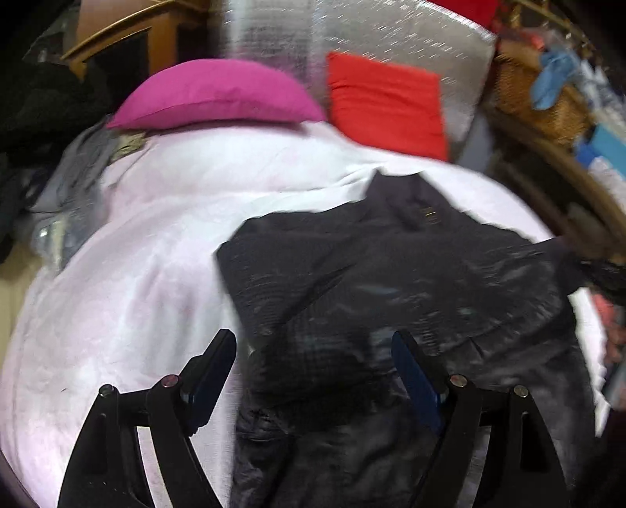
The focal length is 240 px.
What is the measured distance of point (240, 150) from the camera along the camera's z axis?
37.1cm

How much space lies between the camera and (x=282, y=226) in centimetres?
24.9

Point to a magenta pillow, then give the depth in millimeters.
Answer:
[215,93], 298 millimeters

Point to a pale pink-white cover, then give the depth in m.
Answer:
[137, 273], 0.233 m

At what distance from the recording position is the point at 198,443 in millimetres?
136

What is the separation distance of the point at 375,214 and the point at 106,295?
36.2 cm

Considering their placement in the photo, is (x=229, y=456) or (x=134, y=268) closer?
(x=229, y=456)

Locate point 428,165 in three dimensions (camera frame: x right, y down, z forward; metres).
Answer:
(0.302, -0.265, 0.528)

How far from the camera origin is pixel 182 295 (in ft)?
0.730

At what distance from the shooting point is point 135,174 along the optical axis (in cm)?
33.4

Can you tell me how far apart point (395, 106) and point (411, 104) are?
65mm

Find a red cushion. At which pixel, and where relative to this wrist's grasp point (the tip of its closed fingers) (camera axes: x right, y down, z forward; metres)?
(387, 102), offset (0.228, -0.539, 0.445)

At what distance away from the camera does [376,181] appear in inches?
13.70

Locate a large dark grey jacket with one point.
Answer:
[391, 273]

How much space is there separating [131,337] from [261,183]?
12.25 inches

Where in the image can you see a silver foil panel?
(391, 35)

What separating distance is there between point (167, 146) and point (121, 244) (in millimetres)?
204

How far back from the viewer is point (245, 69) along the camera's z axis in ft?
1.096

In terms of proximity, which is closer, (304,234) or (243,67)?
(304,234)

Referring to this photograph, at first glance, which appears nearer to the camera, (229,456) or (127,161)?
(229,456)

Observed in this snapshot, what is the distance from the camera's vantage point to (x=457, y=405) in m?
0.056

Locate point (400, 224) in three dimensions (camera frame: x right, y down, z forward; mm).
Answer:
(117, -57, 298)
